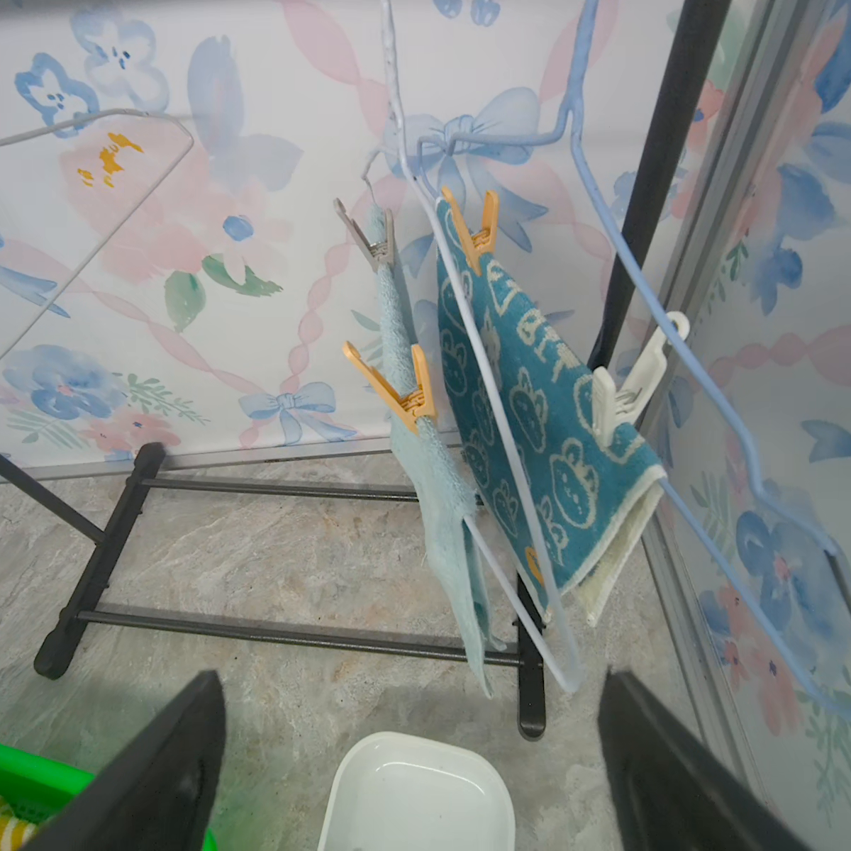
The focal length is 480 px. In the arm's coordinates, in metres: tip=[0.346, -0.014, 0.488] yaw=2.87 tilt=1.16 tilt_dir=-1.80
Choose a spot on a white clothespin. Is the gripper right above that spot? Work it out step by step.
White clothespin: at (648, 375)
Spot straight below the gripper: (472, 822)
Offset right in the image ≈ 0.099 m
Offset up in the image ≈ 0.140 m
Image right, in the arm's axes = (cos(yaw), sin(yaw)) = (cos(2.87), sin(2.87)) = (-0.963, 0.268)
Image up, in the arm's axes = (-sin(yaw), cos(yaw)) = (-0.268, -0.963)
Move = offset right × image right + offset up × image up = 0.099 × (-0.963, 0.268) + 0.140 × (-0.268, -0.963) = (-0.133, -0.108) m
Goal = tip + move = (0.346, -0.014) + (-0.133, -0.108) = (0.213, -0.122) m
Distance to move = √((-0.133)² + (-0.108)²) = 0.171 m
Lined up (within 0.02 m)? 0.171 ≥ 0.02, so no
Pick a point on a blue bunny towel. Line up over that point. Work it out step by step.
Blue bunny towel: at (537, 428)
Spot straight below the gripper: (472, 822)
Offset right in the image ≈ 0.061 m
Offset up in the image ≈ 0.186 m
Image right, in the arm's axes = (cos(yaw), sin(yaw)) = (cos(2.87), sin(2.87)) = (-0.963, 0.268)
Image up, in the arm's axes = (-sin(yaw), cos(yaw)) = (-0.268, -0.963)
Move = offset right × image right + offset up × image up = 0.061 × (-0.963, 0.268) + 0.186 × (-0.268, -0.963) = (-0.109, -0.163) m
Goal = tip + move = (0.346, -0.014) + (-0.109, -0.163) = (0.237, -0.177) m
Distance to move = √((-0.109)² + (-0.163)²) = 0.196 m
Already lined up (within 0.02 m)? 0.196 ≥ 0.02, so no
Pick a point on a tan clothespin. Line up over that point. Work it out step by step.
Tan clothespin: at (424, 386)
Spot straight below the gripper: (472, 822)
Offset right in the image ≈ -0.010 m
Offset up in the image ≈ 0.162 m
Image right, in the arm's axes = (cos(yaw), sin(yaw)) = (cos(2.87), sin(2.87)) = (-0.963, 0.268)
Image up, in the arm's axes = (-sin(yaw), cos(yaw)) = (-0.268, -0.963)
Move = offset right × image right + offset up × image up = -0.010 × (-0.963, 0.268) + 0.162 × (-0.268, -0.963) = (-0.034, -0.159) m
Goal = tip + move = (0.346, -0.014) + (-0.034, -0.159) = (0.312, -0.173) m
Distance to move = √((-0.034)² + (-0.159)²) = 0.163 m
Already lined up (within 0.02 m)? 0.163 ≥ 0.02, so no
